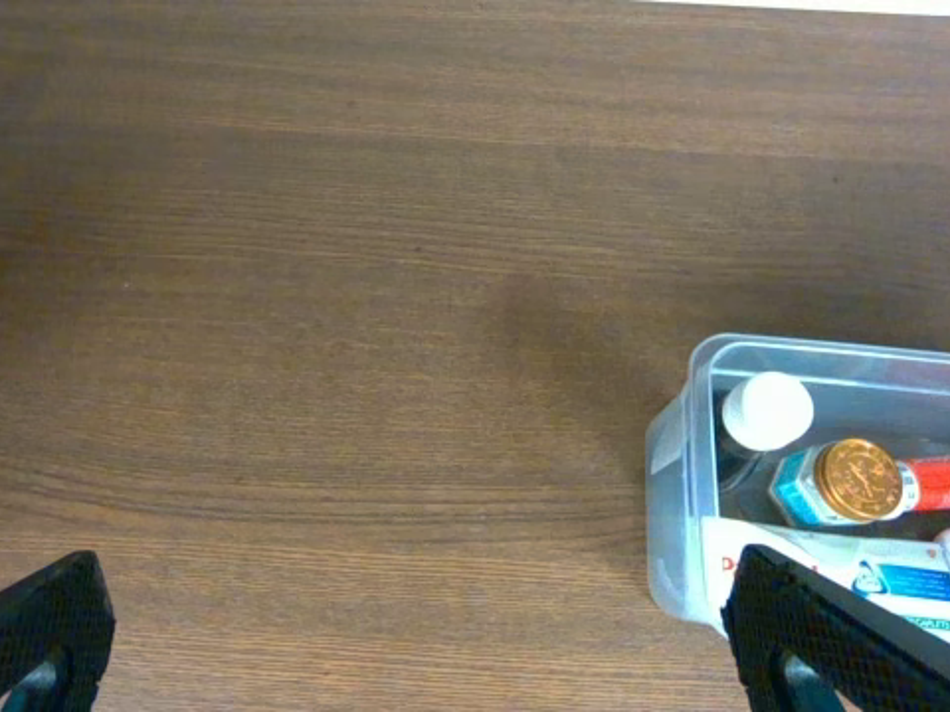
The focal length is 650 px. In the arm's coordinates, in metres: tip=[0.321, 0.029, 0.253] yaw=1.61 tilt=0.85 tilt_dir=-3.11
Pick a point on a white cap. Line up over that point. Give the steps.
White cap: pixel (768, 406)
Going straight down, the gripper lands at: (417, 612)
Gap right in the picture ≈ 0.145 m
Gap up in the picture ≈ 0.078 m
Picture right, in the arm's axes = (cos(yaw), sin(yaw)) = (cos(1.61), sin(1.61)) = (-0.039, 0.999)
Picture up, in the arm's axes = (-sin(yaw), cos(yaw)) = (-0.999, -0.039)
Move = gap right × picture right + gap up × picture up = 0.145 × (-0.039, 0.999) + 0.078 × (-0.999, -0.039) = (-0.084, 0.142) m
New position = tip + move = (0.321, 0.029) + (-0.084, 0.142) = (0.237, 0.171) m
Distance to move = √((-0.084)² + 0.142²) = 0.165 m
Already lined up (within 0.02 m)? 0.165 ≥ 0.02, so no
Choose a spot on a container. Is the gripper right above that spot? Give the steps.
Container: pixel (931, 404)
Going straight down, the gripper lands at: (417, 612)
Gap right in the picture ≈ 0.264 m
Gap up in the picture ≈ 0.099 m
Picture right, in the arm's axes = (cos(yaw), sin(yaw)) = (cos(1.61), sin(1.61)) = (-0.039, 0.999)
Picture up, in the arm's axes = (-sin(yaw), cos(yaw)) = (-0.999, -0.039)
Move = gap right × picture right + gap up × picture up = 0.264 × (-0.039, 0.999) + 0.099 × (-0.999, -0.039) = (-0.109, 0.260) m
New position = tip + move = (0.321, 0.029) + (-0.109, 0.260) = (0.212, 0.289) m
Distance to move = √((-0.109)² + 0.260²) = 0.282 m
Lined up (within 0.02 m)? 0.282 ≥ 0.02, so no
